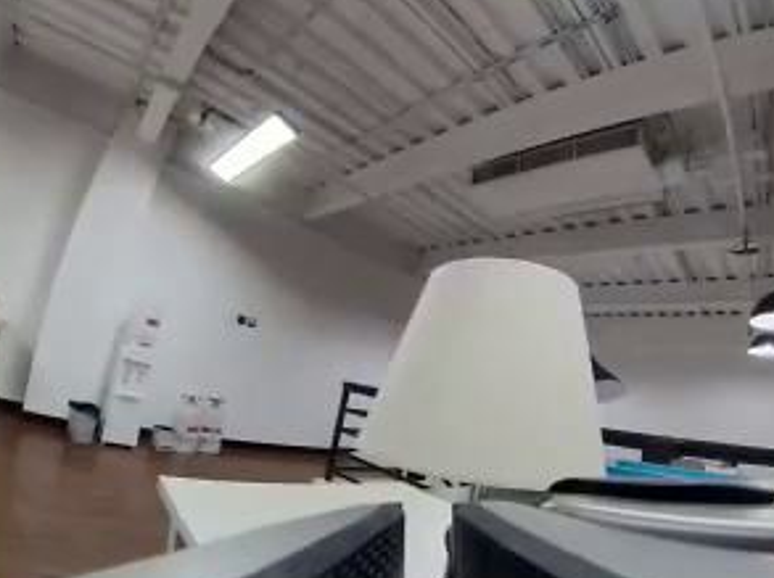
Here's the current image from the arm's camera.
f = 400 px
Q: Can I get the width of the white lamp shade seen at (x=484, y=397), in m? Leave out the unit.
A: 0.151
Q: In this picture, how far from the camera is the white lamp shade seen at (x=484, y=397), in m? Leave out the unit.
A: 0.252
